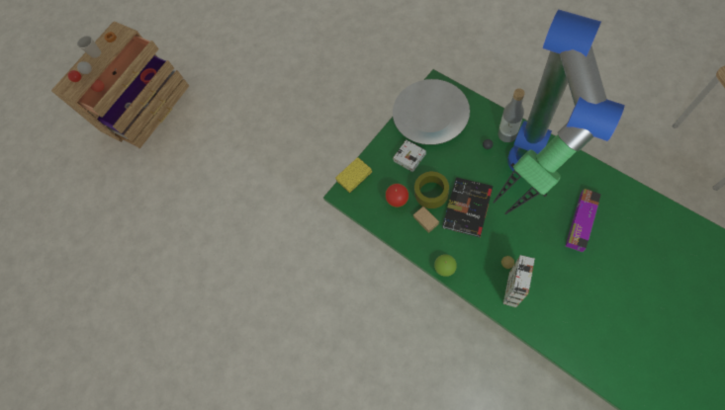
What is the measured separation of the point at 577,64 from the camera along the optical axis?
90.1cm

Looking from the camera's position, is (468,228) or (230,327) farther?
(230,327)

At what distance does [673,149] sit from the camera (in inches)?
96.43

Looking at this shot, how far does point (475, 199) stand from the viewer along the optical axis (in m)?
1.472

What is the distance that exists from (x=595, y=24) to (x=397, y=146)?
0.798 meters

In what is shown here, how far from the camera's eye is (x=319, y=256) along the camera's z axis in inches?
97.69

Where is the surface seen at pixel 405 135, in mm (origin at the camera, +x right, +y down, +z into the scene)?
(142, -228, 1580)

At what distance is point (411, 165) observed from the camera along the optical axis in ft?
5.016

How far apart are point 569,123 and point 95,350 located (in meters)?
2.462

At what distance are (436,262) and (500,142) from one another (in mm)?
468

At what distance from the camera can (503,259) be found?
1.376 metres

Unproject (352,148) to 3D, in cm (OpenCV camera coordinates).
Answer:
(-5.3, -31.6, 269.6)

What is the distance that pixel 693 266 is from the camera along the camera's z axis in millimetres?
1327

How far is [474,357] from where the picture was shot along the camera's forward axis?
2201mm

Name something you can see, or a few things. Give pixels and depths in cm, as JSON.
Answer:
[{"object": "bottle", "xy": [511, 118], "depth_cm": 141.8}, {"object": "sponge", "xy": [353, 175], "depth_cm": 154.1}, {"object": "box", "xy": [425, 219], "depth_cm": 145.8}]

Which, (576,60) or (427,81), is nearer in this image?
(576,60)

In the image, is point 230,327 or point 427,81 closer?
point 427,81

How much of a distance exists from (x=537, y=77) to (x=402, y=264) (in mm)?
1342
